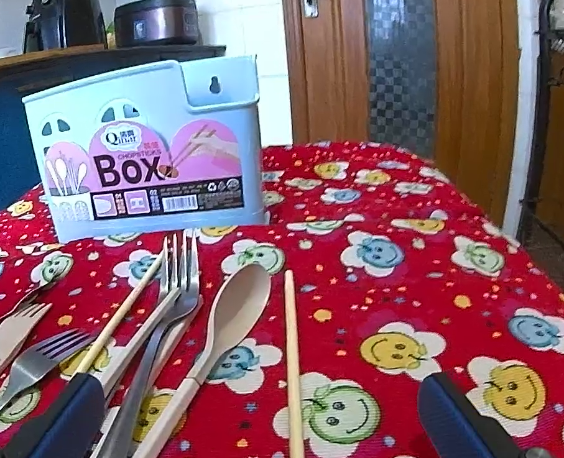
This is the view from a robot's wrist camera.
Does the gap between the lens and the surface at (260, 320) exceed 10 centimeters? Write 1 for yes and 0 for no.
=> 1
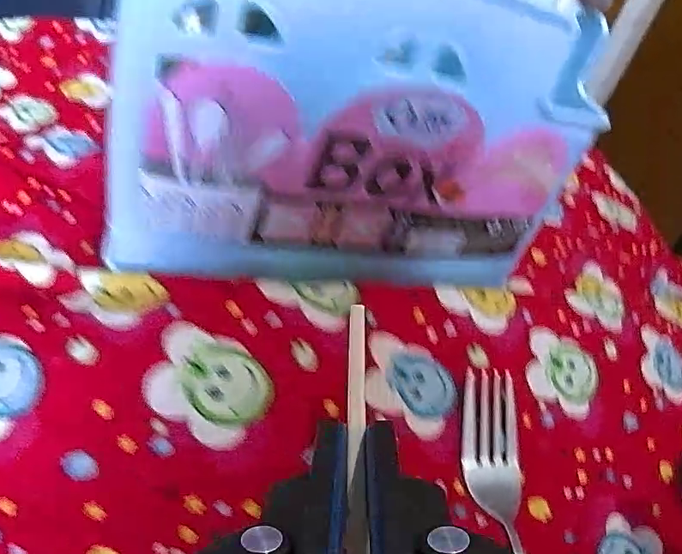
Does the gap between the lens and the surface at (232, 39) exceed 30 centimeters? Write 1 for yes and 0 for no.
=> 0
